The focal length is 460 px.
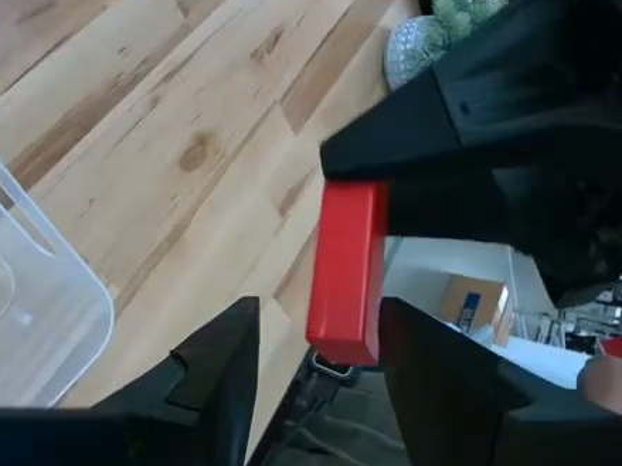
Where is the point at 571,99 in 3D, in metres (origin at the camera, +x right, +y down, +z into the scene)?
(0.067, -0.034, 0.122)

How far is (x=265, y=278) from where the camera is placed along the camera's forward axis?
425mm

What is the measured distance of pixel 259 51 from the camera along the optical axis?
38.2cm

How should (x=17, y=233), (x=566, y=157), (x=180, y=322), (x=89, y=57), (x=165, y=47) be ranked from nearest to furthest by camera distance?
1. (x=566, y=157)
2. (x=17, y=233)
3. (x=89, y=57)
4. (x=165, y=47)
5. (x=180, y=322)

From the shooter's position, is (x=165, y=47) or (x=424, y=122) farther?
(x=165, y=47)

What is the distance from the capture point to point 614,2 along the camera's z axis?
11.7 cm

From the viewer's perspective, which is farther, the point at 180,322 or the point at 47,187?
the point at 180,322

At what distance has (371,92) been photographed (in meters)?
0.537

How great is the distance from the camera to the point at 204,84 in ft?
1.116

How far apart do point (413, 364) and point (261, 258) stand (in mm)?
335

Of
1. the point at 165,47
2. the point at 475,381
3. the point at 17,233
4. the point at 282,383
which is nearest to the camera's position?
the point at 475,381

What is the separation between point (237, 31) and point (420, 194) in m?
0.258

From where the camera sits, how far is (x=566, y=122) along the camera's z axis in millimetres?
116

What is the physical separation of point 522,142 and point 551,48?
0.029m

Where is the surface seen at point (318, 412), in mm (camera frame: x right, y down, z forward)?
(7, 193, 490)

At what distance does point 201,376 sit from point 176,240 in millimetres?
284

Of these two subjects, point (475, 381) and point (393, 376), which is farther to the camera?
point (393, 376)

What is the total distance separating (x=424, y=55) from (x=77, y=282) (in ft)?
1.328

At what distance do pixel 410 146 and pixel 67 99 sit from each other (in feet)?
0.729

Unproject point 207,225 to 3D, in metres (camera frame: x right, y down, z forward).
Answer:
(-0.082, -0.006, 0.358)

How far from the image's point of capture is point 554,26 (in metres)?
0.128

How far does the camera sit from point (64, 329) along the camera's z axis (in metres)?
0.274

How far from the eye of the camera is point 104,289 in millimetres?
292
